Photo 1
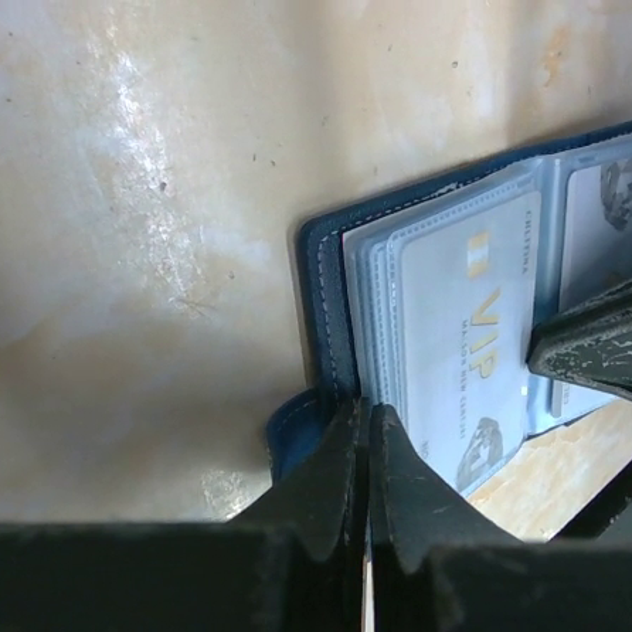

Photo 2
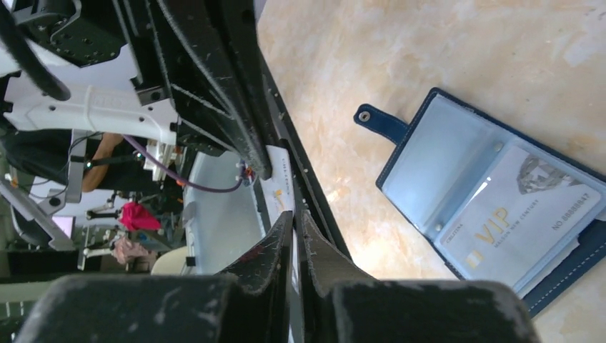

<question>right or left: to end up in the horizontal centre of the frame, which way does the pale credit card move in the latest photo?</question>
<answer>Left</answer>
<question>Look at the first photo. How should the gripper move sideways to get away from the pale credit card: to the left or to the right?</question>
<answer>Left</answer>
